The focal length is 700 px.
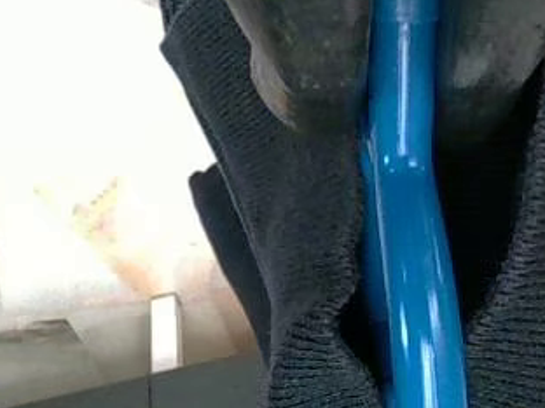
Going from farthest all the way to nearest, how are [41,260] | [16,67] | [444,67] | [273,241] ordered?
[41,260] → [16,67] → [273,241] → [444,67]

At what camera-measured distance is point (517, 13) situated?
0.06m

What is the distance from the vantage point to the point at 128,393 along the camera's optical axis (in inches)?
37.13

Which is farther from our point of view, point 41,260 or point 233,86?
point 41,260

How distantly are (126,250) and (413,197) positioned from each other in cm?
100.4

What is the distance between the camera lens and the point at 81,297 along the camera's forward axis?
3.607 ft

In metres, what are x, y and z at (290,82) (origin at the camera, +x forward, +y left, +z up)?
(0.075, -0.002, 0.013)

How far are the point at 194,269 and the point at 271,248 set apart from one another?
1015 mm

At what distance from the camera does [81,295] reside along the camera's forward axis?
1.10m

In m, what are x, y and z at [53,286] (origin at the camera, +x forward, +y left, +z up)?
(1.075, 0.316, -0.121)

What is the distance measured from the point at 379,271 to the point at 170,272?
1030 millimetres

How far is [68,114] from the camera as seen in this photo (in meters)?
0.90

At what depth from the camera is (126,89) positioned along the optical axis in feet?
2.91

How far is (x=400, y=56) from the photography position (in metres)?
0.07

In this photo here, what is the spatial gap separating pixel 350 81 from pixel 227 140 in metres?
0.04

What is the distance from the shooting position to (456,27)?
6.7 centimetres

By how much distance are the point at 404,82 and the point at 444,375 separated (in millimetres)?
33

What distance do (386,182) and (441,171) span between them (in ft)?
0.03

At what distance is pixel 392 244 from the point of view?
0.254 feet

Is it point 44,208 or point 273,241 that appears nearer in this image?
point 273,241

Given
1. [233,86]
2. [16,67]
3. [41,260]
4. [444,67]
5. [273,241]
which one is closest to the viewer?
[444,67]

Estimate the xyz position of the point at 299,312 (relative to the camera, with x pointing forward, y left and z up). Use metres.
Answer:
(0.083, -0.003, -0.013)

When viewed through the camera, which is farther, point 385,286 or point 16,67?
point 16,67
